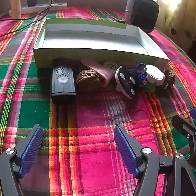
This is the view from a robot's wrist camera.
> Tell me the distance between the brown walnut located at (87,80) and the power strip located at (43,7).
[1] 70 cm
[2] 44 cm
2
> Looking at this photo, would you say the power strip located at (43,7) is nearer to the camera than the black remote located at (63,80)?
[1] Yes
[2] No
2
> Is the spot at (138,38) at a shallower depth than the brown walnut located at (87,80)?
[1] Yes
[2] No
2
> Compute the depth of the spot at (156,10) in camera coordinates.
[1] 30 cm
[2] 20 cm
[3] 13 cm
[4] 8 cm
1
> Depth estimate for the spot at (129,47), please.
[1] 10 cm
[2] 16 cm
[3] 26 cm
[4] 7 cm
3
